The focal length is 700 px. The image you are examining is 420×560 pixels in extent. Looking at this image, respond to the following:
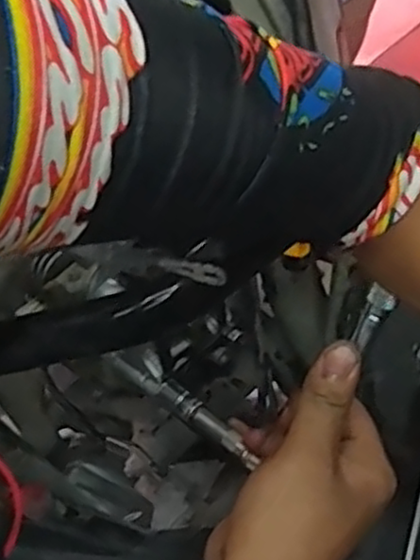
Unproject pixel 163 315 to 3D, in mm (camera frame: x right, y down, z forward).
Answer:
(-22, 17, 316)

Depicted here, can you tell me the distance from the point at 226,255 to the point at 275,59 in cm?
9.5

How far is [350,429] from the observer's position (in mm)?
364

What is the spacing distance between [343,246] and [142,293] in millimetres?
86

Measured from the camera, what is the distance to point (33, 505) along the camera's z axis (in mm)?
378

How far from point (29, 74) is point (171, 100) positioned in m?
0.045

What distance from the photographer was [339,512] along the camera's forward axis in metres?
0.327

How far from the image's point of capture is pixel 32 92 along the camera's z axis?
0.553 feet

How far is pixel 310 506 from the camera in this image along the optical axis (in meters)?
0.324

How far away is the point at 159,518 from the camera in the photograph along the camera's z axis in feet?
1.540

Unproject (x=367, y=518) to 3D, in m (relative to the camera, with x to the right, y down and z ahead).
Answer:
(0.075, 0.116, 0.341)

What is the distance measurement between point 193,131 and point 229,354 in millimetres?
372

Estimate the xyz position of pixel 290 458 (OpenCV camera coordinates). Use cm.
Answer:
(3.7, 8.5, 33.1)

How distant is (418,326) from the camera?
21.46 inches

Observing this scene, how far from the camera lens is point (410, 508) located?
48.1 centimetres

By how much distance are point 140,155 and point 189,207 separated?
34mm

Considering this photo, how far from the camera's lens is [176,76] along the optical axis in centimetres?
20.0

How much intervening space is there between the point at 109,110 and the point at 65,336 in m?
0.148
